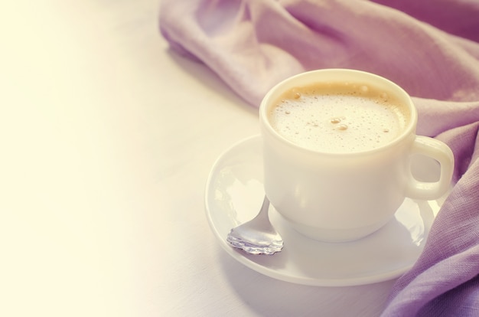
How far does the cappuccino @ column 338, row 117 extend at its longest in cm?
8cm.

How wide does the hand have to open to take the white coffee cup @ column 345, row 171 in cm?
10cm.

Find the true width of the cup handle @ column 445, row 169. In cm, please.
2cm.

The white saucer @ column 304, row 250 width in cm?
12cm.

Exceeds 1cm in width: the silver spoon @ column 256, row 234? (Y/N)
Y.

